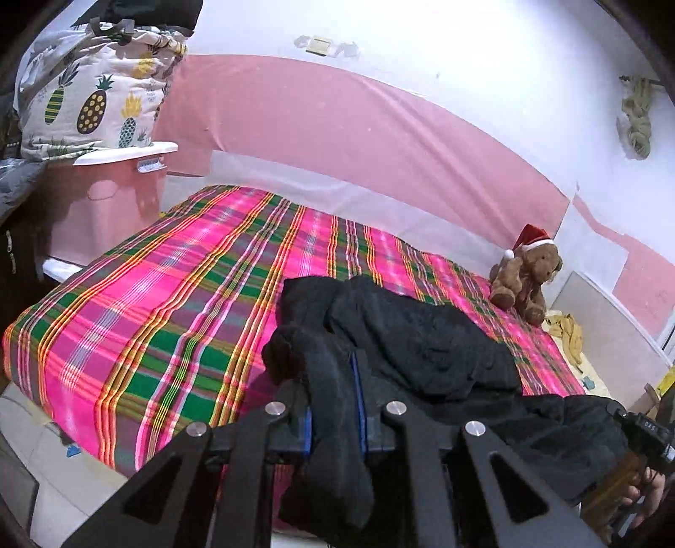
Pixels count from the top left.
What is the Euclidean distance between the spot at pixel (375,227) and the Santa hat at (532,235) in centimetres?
73.5 centimetres or so.

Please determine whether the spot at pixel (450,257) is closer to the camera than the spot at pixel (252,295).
Nope

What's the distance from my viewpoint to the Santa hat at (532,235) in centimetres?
Roughly 88.8 centimetres from the viewpoint.

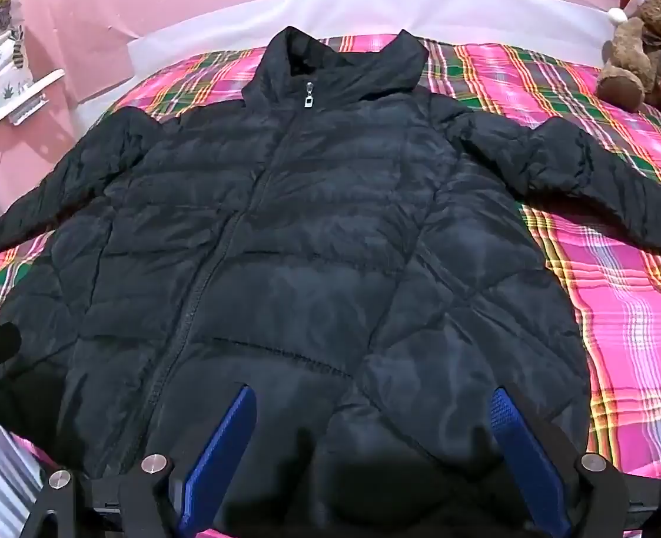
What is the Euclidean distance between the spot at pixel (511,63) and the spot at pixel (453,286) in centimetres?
72.6 centimetres or so.

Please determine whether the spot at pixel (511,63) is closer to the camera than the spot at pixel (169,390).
Nope

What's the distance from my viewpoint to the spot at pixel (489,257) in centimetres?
Roughly 23.6 centimetres from the viewpoint.

